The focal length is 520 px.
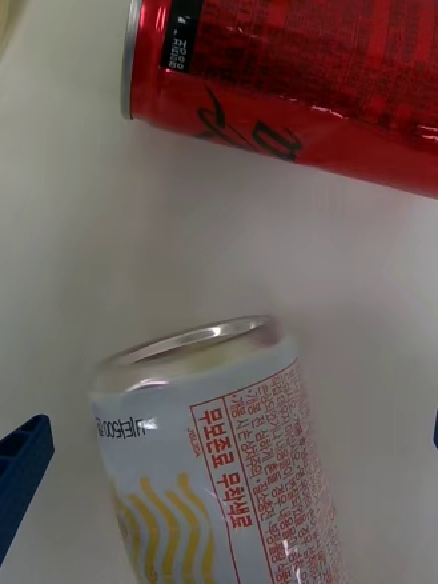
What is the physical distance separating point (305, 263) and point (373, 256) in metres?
0.023

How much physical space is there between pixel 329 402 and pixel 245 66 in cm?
10.4

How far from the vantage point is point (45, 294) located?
0.510ft

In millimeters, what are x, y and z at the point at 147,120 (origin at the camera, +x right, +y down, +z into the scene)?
(-18, -44, 134)

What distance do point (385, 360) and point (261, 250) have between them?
0.179 feet

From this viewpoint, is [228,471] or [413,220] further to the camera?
[413,220]

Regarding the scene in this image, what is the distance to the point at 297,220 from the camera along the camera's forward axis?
165 millimetres

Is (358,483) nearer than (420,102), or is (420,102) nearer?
(420,102)

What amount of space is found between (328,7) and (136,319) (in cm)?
9.8

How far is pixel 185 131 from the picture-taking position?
136mm

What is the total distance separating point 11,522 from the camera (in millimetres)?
120

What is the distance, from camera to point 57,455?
15.6 cm

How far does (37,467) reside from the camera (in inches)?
5.44

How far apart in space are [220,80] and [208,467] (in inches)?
3.33

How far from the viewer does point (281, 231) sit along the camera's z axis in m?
0.165

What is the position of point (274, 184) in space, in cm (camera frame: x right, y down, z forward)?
(1.8, -3.4, 16.4)

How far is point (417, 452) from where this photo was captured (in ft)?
0.561

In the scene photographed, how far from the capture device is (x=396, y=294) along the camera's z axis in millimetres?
170

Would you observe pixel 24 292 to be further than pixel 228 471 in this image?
Yes

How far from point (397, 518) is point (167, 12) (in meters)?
0.162

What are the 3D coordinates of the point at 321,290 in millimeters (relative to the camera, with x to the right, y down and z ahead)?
(33, -1, 166)
